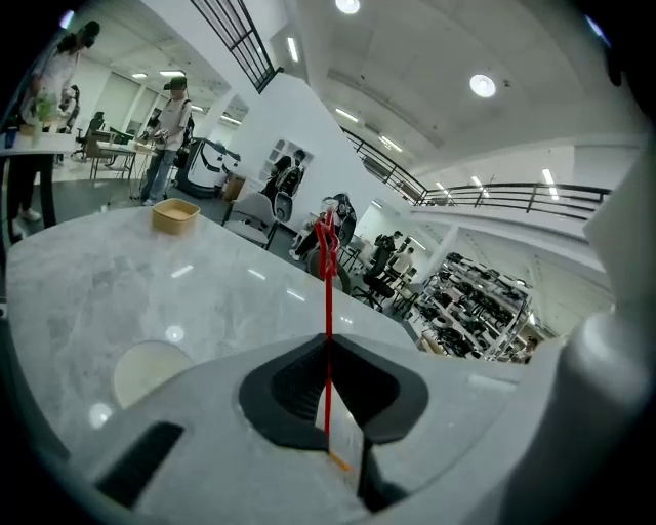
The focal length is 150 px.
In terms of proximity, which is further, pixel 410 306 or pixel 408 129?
pixel 408 129

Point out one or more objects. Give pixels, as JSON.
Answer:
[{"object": "stick", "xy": [328, 276]}]

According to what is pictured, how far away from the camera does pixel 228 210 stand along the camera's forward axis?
4.215 ft

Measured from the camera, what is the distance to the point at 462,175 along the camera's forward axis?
3.337 m

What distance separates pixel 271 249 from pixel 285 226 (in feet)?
4.047

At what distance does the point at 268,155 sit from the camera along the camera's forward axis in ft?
9.913

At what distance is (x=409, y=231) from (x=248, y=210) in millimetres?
4547

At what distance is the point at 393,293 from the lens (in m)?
2.510

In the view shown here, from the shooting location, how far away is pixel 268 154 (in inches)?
118.70

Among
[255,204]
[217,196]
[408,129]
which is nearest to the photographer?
[255,204]

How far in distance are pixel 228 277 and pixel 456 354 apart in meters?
3.203

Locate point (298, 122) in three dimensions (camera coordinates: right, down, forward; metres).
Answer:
(-0.673, -3.111, 2.849)

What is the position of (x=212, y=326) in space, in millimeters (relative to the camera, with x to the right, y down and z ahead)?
(-206, 123, 226)

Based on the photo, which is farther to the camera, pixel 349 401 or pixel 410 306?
pixel 410 306

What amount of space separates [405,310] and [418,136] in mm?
5176

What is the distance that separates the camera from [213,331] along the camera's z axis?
8.62 inches

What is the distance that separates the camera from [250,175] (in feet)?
10.207

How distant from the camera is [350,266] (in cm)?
366.1
